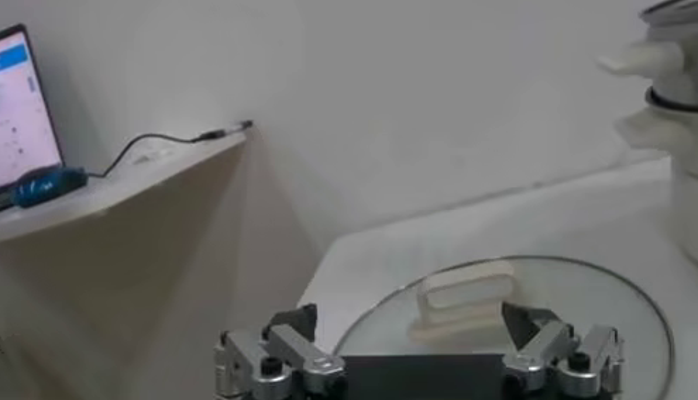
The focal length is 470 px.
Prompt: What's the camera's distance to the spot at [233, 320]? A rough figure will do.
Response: The depth is 34 in.

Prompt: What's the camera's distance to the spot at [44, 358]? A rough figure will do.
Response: The depth is 38 in.

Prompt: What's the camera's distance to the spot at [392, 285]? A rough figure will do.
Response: The depth is 22 in.

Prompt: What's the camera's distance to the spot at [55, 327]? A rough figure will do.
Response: The depth is 37 in.

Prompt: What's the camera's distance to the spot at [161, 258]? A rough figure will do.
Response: The depth is 33 in.

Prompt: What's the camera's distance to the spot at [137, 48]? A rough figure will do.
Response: The depth is 29 in.

